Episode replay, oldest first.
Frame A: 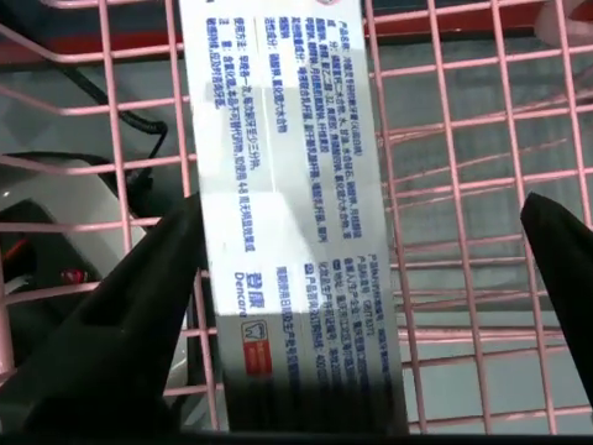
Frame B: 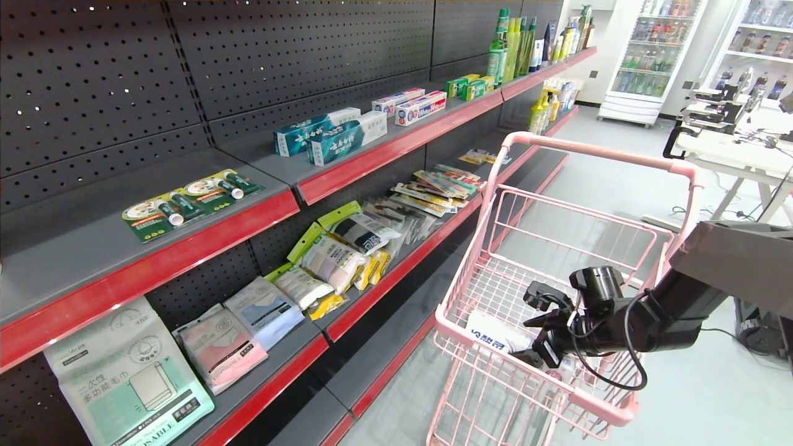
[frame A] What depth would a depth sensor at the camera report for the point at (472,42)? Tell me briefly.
Around 0.698 metres.
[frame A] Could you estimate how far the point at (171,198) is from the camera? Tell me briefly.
Roughly 0.746 metres.
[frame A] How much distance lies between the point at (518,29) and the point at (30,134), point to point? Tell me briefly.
approx 0.892 metres
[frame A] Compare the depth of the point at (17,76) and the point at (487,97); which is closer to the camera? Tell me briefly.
The closer one is the point at (487,97).
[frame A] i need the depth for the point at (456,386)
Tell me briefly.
Estimated at 0.720 metres.
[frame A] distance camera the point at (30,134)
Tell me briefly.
0.803 metres from the camera.
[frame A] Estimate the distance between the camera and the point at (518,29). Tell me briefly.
Somewhere near 0.653 metres.
